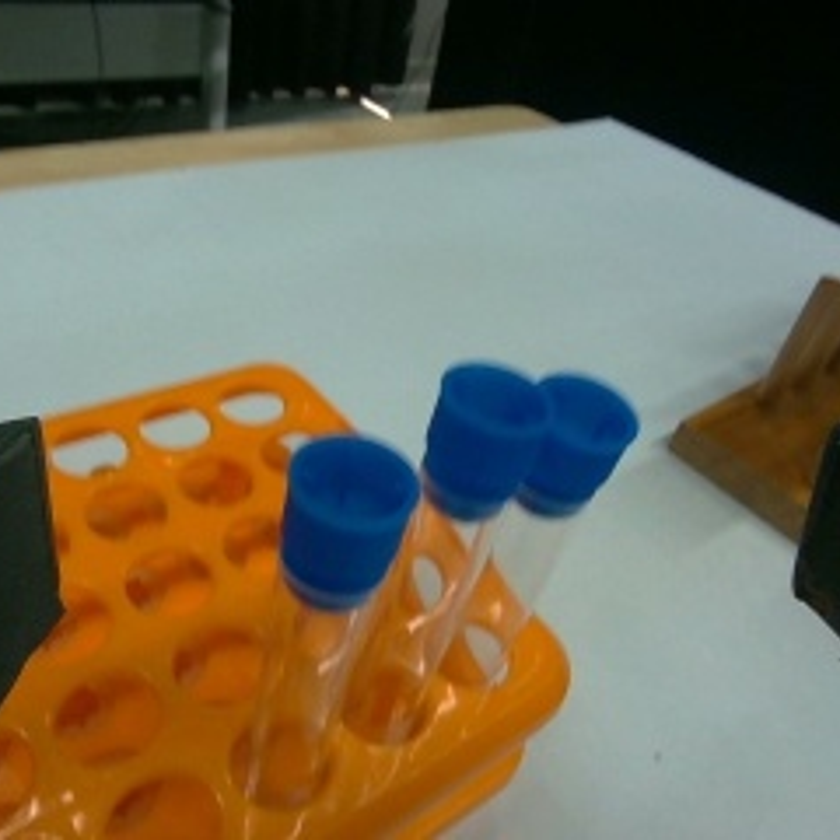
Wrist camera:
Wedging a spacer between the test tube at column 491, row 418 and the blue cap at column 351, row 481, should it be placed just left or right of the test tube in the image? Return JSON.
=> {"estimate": "left"}
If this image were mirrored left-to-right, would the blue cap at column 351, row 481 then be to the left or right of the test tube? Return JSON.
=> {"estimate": "right"}
